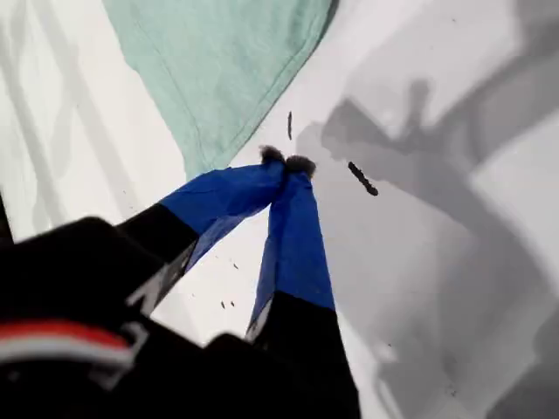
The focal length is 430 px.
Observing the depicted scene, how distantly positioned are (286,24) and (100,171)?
0.239 meters

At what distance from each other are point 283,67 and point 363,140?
0.185ft

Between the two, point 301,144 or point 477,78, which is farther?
point 301,144

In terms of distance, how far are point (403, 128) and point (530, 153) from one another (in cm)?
4.5

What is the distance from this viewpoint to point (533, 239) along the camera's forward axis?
144 mm

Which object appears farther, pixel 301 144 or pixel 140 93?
pixel 140 93

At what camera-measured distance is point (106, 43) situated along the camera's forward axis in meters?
0.324

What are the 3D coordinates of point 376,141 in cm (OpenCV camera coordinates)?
(4.1, -2.8, 17.9)

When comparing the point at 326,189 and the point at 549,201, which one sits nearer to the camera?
the point at 549,201

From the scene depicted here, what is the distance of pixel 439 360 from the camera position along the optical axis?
0.177 m

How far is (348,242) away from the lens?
198 millimetres

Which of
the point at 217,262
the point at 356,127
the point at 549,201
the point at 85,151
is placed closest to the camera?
the point at 549,201

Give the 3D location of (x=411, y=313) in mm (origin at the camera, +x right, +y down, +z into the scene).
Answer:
(57, 44, 183)

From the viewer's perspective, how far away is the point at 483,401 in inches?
6.59

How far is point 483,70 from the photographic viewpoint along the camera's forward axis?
145 millimetres

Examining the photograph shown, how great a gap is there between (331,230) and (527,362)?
92mm

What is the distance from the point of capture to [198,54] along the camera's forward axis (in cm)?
24.6

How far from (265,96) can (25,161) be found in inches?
16.40

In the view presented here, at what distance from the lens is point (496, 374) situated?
0.162 meters

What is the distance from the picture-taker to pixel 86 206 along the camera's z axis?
40.9 centimetres

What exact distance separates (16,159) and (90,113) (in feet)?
0.787

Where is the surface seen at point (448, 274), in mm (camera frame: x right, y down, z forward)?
(67, 25, 168)

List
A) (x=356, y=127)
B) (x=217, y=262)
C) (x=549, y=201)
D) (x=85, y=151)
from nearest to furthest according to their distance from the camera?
(x=549, y=201), (x=356, y=127), (x=217, y=262), (x=85, y=151)
